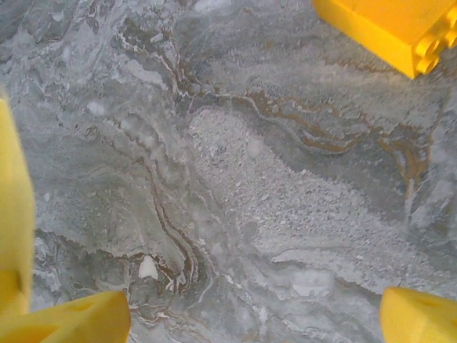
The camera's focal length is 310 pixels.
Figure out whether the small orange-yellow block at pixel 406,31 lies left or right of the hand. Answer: Should be right.
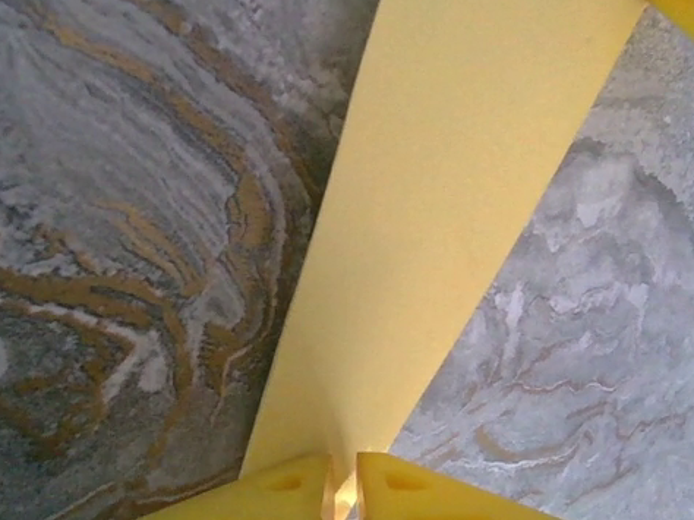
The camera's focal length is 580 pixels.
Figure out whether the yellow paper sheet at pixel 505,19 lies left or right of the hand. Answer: Should be right.
